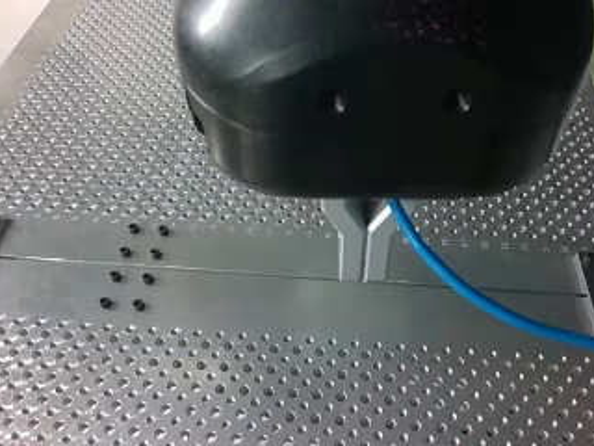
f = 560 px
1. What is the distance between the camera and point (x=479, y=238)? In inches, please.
22.4 in
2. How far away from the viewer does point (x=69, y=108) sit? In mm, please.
718 mm
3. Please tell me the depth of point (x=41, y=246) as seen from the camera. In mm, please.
570 mm
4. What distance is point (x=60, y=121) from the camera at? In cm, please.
70.1 cm
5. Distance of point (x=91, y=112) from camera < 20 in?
No
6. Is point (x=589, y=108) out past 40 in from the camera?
No
